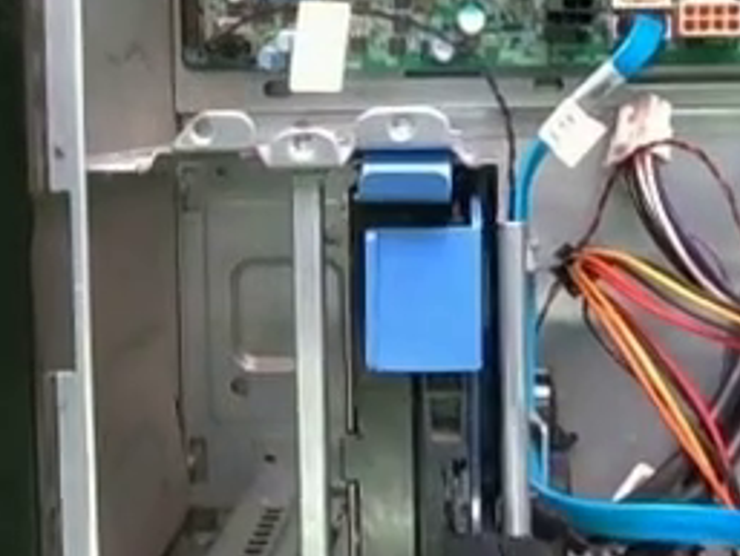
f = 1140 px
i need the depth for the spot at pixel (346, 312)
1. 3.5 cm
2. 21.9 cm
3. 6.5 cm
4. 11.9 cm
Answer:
2.
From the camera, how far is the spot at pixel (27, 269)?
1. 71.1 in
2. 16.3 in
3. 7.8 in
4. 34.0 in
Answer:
3.
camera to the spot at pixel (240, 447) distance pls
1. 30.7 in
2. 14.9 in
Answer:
2.
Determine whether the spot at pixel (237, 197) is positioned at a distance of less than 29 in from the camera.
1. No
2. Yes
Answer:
2.
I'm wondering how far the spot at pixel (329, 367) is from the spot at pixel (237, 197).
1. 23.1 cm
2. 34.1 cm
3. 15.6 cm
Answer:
3.
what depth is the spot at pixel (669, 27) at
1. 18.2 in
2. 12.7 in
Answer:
2.
